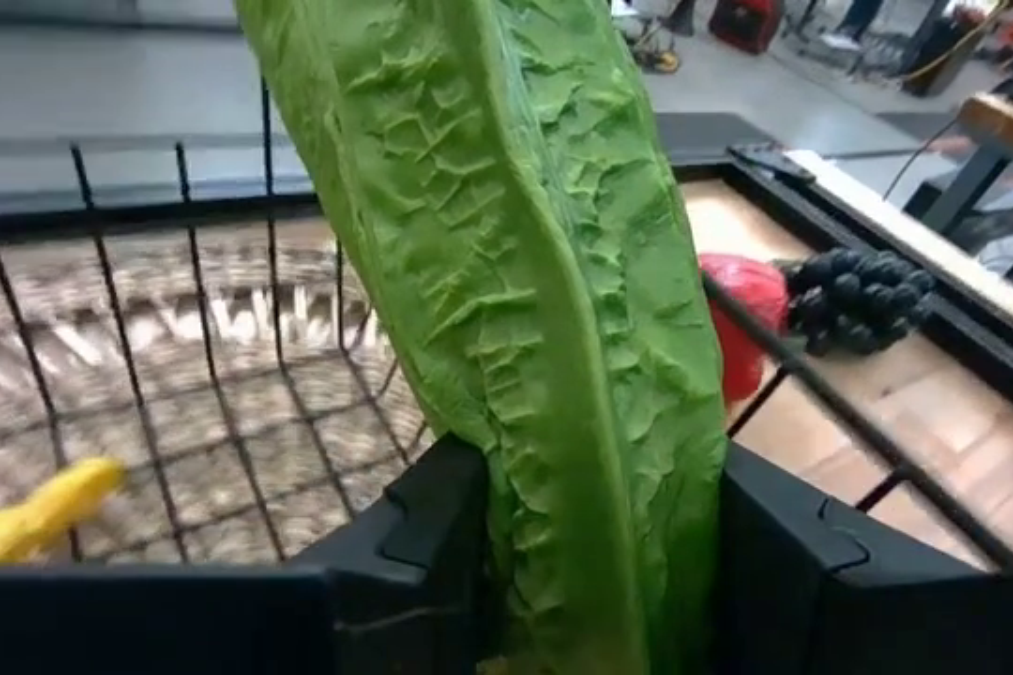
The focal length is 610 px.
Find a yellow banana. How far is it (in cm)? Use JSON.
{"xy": [21, 516], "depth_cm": 16.0}
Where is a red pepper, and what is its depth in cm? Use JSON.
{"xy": [740, 364], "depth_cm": 29.3}
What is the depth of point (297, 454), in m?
0.228
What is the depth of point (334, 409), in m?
0.247
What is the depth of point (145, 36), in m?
2.309
